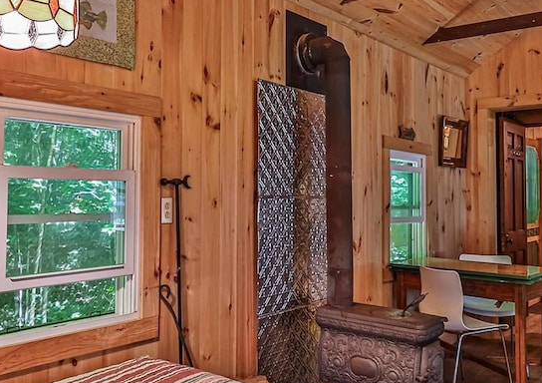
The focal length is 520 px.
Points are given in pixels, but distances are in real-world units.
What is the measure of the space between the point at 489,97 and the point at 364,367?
3484 mm

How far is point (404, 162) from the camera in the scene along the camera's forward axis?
4.40 m

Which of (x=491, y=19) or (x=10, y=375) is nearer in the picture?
(x=10, y=375)

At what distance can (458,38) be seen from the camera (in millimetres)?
4167

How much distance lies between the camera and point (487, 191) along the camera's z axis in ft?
16.9

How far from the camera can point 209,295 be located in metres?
2.65

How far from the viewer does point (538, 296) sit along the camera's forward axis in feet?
11.5

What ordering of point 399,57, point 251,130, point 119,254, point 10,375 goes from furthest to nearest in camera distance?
1. point 399,57
2. point 251,130
3. point 119,254
4. point 10,375

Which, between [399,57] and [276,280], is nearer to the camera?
[276,280]

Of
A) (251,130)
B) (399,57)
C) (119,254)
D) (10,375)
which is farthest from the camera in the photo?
(399,57)

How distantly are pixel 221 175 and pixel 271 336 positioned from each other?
98cm

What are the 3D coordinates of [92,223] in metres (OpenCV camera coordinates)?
(-0.78, 0.14, 2.28)

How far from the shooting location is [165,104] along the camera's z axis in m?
2.46

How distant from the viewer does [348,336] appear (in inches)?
106

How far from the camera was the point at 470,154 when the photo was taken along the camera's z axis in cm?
520

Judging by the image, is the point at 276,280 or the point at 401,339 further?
the point at 276,280

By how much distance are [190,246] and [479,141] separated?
12.1 feet

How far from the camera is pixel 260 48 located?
2.98 metres

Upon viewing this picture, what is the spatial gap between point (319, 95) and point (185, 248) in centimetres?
141

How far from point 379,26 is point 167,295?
258 cm

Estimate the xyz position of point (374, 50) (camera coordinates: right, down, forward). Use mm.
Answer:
(789, -1079, 3932)

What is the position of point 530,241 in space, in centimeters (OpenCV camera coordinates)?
(346, 67, 683)

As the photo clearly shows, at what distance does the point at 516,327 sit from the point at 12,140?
3.09 m
